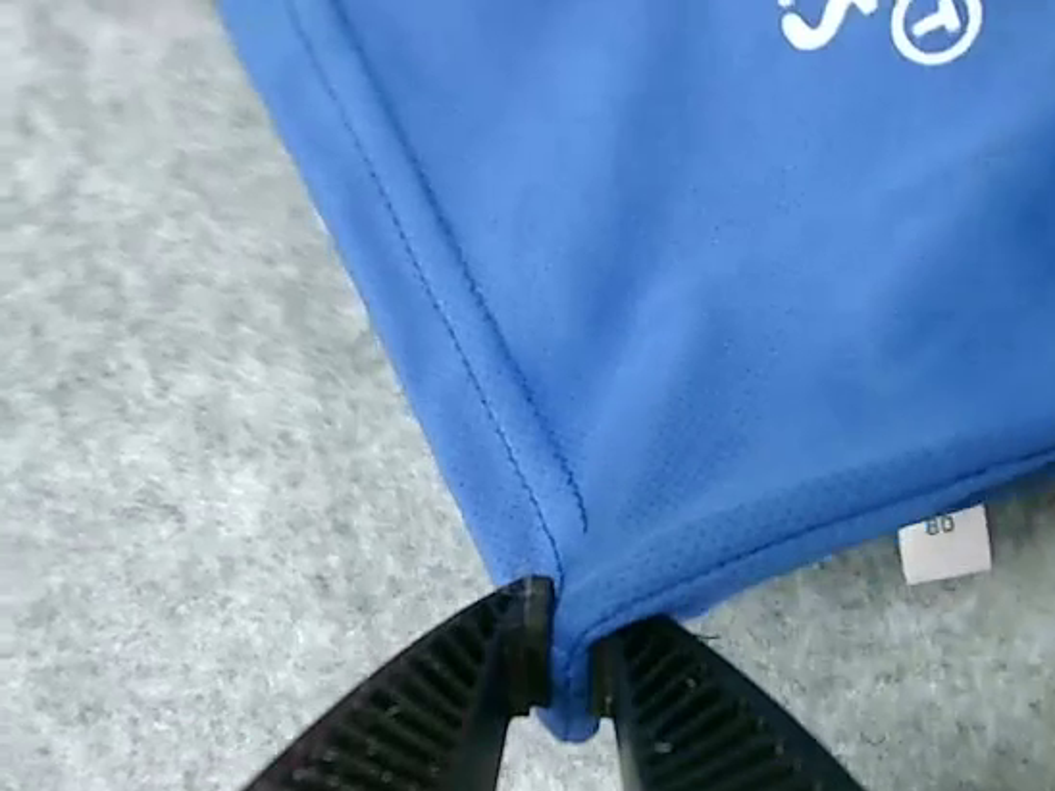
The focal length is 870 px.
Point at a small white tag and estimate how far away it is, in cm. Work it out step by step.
Pixel: (944, 545)
Edges: (901, 556), (991, 536)
Size in pixels = √((991 − 901)² + (556 − 536)²) = 92 px
Physical size ≈ 1.4 cm
Distance = focal length × physical size / size in pixels = 870 × 1.4 / 92 = 13.2 cm
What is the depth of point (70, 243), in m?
0.16
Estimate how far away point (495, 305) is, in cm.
13.7
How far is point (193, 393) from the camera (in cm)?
16.1
